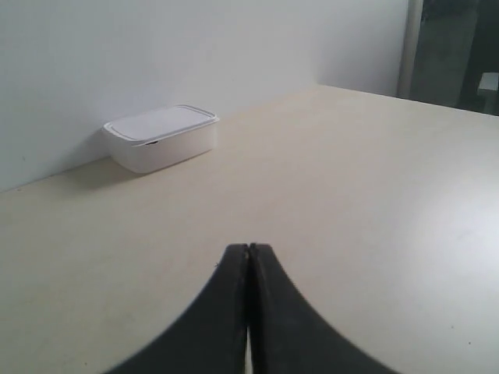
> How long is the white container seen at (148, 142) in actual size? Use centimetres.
about 19.1 centimetres
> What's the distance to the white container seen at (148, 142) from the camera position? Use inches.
about 24.2 inches
